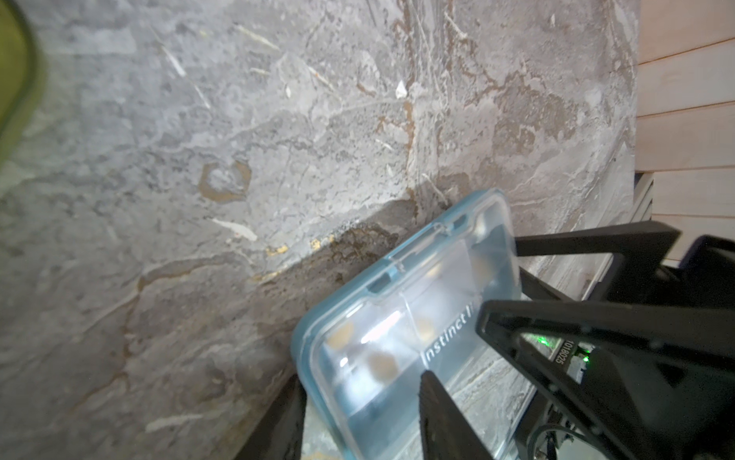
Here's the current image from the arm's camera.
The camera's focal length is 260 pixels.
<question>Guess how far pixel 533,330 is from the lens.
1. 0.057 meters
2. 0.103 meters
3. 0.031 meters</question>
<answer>2.</answer>
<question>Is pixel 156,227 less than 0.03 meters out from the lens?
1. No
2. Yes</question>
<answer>1.</answer>
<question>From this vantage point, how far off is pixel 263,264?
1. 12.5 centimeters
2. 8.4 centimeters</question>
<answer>2.</answer>
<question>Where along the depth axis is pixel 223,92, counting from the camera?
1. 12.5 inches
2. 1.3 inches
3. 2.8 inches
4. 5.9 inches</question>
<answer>3.</answer>
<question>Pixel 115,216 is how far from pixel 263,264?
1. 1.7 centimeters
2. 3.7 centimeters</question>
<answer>2.</answer>
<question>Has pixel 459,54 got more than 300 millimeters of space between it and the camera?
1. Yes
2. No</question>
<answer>2.</answer>
